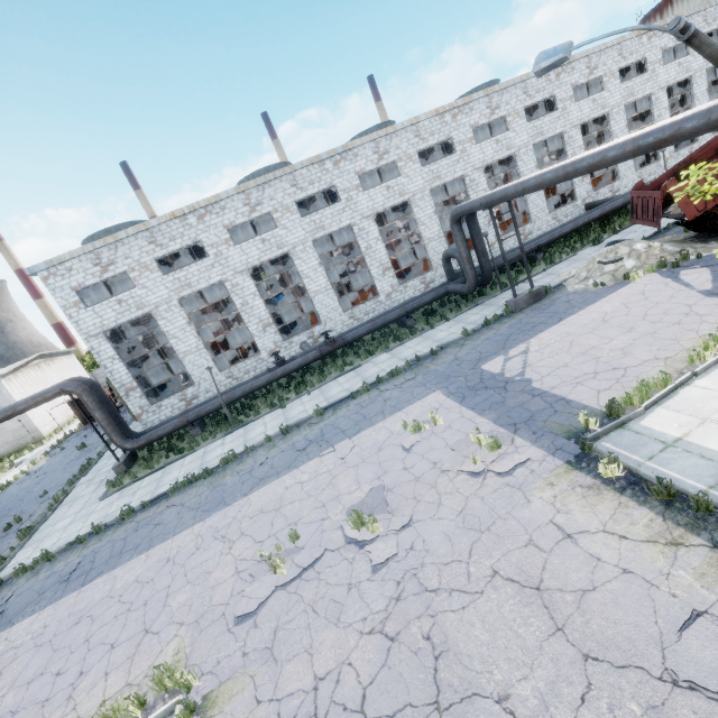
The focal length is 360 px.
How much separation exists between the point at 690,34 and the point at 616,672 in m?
11.2

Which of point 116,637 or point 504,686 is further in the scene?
point 116,637

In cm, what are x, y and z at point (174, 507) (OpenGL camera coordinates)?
(-659, -531, -1282)

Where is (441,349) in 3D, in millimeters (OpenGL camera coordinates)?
(3711, 429, -16156)

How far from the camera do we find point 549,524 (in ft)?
21.1

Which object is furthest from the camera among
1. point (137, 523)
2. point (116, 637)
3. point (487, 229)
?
point (487, 229)

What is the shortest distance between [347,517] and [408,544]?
6.39 feet

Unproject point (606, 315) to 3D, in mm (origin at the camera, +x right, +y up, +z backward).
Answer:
(8786, 1534, -12750)

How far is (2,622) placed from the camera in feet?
34.9

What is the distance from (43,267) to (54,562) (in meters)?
15.1

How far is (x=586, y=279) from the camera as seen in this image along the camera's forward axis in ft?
54.1

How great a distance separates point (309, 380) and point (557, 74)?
28.4 meters

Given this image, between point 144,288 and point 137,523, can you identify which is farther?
point 144,288

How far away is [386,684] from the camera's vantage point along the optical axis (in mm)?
5199

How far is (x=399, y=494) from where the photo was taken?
872 cm

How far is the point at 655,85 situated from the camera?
28.4 meters

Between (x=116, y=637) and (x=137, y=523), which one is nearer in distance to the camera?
(x=116, y=637)

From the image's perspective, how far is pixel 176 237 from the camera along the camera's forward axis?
2098cm

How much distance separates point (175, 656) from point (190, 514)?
5.29 meters

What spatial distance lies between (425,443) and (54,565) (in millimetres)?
13590

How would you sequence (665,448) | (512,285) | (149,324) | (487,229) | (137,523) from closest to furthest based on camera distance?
(665,448) → (137,523) → (512,285) → (487,229) → (149,324)

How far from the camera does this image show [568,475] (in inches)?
285

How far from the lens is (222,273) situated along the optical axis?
22.0 meters
